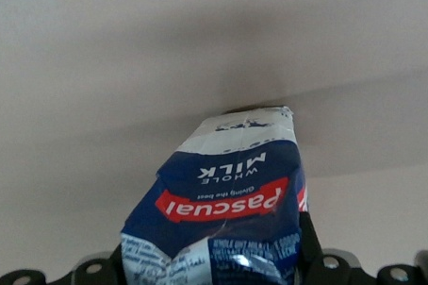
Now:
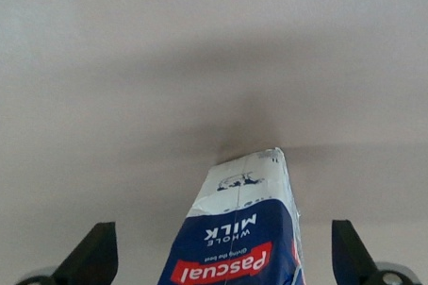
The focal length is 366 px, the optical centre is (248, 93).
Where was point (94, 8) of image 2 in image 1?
out of view
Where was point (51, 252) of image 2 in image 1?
[38, 211]
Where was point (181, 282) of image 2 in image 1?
moved
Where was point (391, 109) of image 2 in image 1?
[409, 38]
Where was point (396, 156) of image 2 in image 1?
[413, 93]
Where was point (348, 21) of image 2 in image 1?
out of view
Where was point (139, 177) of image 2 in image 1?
[125, 128]
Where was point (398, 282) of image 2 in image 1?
on the gripper
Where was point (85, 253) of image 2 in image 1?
on the gripper
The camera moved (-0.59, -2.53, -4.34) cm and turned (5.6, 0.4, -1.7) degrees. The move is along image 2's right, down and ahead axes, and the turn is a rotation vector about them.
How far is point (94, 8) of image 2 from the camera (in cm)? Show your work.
Match in image 1: out of view, so can't triangulate
Estimated depth ≈ 33.6 cm
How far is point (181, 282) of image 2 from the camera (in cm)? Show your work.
Match in image 1: it moved, so can't triangulate
Estimated depth ≈ 18.9 cm
